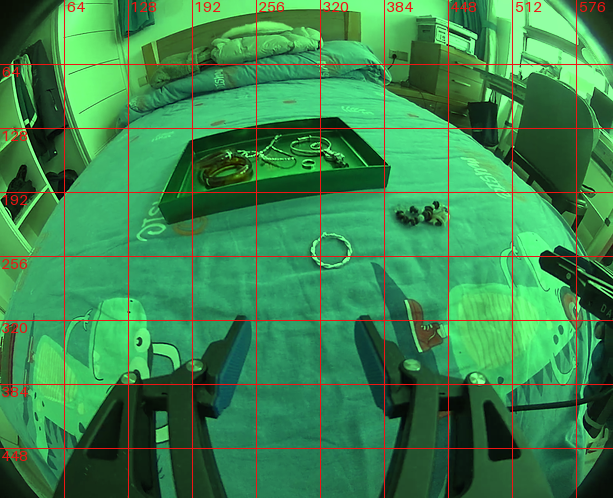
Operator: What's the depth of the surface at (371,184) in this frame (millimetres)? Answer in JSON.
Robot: {"estimate_mm": 288}
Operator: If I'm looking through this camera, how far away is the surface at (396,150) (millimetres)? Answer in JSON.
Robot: {"estimate_mm": 379}
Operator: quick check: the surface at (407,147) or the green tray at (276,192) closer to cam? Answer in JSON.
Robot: {"estimate": "green tray at (276,192)"}
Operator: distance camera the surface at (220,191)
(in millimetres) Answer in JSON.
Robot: {"estimate_mm": 254}
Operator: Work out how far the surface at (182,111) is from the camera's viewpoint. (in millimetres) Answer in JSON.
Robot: {"estimate_mm": 730}
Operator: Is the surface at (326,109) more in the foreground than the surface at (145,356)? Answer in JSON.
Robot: {"estimate": false}
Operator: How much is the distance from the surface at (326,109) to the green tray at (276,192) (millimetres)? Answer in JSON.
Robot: {"estimate_mm": 454}
